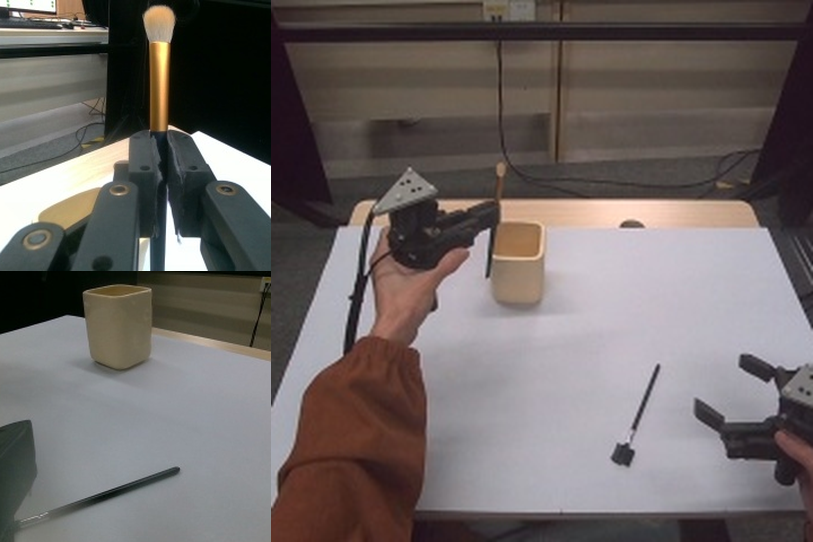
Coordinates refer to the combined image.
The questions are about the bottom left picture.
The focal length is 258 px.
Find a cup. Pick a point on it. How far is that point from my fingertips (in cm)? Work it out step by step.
Where the fingertips would meet: pixel (153, 432), depth ≈ 11.2 cm
Cup: pixel (117, 327), depth ≈ 35.6 cm
Forward = object depth - fingertip depth = 35.6 - 11.2 = 24.4 cm
Right of the fingertips ≈ -3.0 cm
Down from the fingertips ≈ -12.8 cm
Straight-line distance = √(forward² + right² + down²) = √(24.4² + (-3.0)² + (-12.8)²) = 27.7 cm
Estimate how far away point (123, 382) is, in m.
0.367
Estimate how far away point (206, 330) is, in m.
1.536
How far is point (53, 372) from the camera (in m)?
0.404
